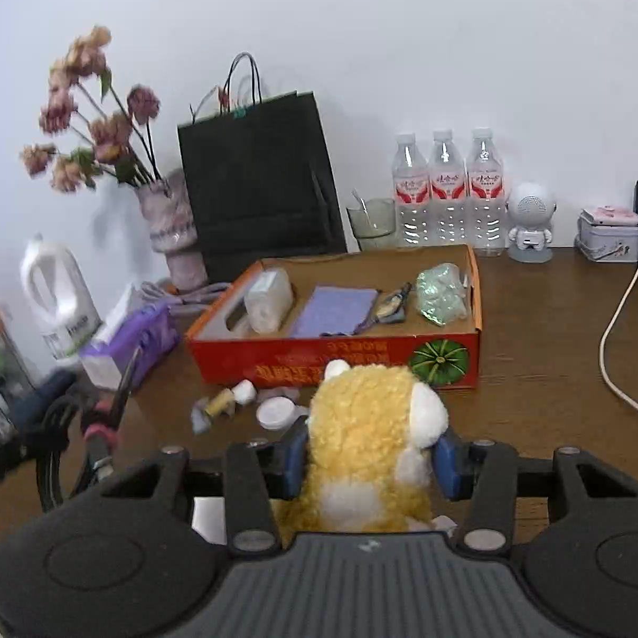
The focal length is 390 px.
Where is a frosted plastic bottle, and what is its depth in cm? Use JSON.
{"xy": [412, 188], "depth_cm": 62.2}
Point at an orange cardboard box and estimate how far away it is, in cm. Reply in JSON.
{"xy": [230, 353], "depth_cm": 40.8}
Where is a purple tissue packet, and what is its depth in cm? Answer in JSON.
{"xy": [148, 326], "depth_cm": 50.0}
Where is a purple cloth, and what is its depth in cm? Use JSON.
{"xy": [332, 310], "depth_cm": 54.1}
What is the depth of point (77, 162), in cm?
53.4
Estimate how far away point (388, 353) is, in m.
0.37
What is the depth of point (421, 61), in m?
0.54
